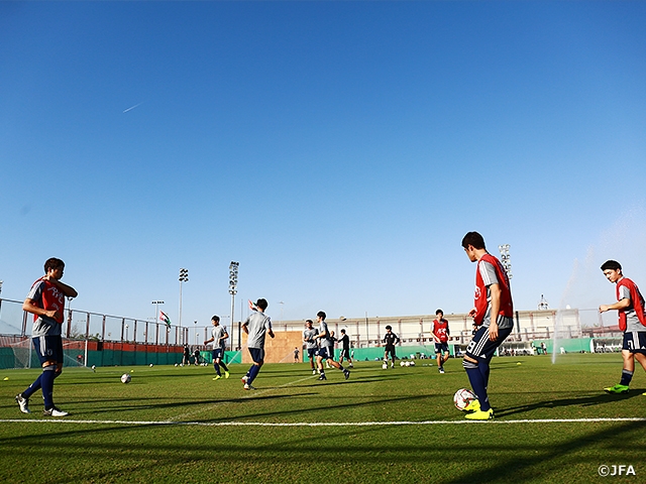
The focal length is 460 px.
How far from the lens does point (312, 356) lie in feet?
53.7

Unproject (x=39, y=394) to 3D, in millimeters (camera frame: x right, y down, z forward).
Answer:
(-5824, 3146, 9523)

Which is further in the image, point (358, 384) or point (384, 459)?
point (358, 384)

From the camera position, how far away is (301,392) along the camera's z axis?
9219 millimetres

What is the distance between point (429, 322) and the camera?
79250 millimetres

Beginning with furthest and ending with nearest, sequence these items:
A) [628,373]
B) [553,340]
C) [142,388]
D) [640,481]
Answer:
[553,340] → [142,388] → [628,373] → [640,481]

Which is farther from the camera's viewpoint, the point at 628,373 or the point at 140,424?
the point at 628,373

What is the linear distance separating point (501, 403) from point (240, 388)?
601 centimetres

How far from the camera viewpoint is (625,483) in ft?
9.33

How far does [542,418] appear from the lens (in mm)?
5059

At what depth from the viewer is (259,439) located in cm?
434

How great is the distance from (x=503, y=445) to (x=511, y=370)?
43.8ft

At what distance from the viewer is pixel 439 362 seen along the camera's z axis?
15.4 m

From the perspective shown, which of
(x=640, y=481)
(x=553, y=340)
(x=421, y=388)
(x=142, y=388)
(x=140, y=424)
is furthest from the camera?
(x=553, y=340)

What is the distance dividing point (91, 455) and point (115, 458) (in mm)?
282

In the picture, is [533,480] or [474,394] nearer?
[533,480]

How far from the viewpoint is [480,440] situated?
4.05 m

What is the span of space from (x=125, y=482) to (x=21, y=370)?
28.0 metres

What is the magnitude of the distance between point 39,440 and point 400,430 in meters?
3.51

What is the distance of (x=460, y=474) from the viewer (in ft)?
10.1

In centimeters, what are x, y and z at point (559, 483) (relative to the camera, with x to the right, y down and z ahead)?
(146, 149, 285)

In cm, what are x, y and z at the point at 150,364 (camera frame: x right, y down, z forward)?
(-1650, 1175, 4438)

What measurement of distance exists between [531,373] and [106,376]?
49.5ft
